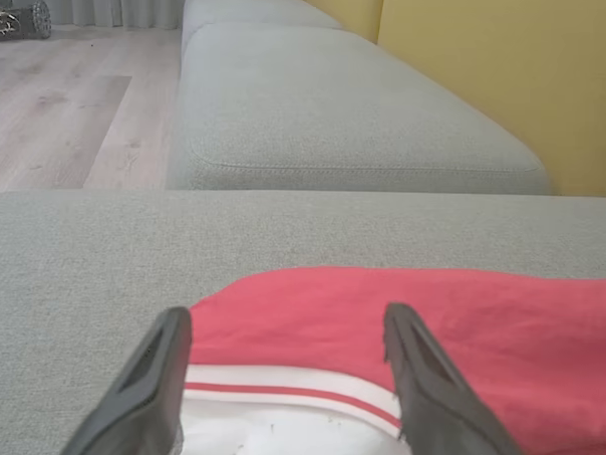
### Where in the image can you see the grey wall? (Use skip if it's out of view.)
skip

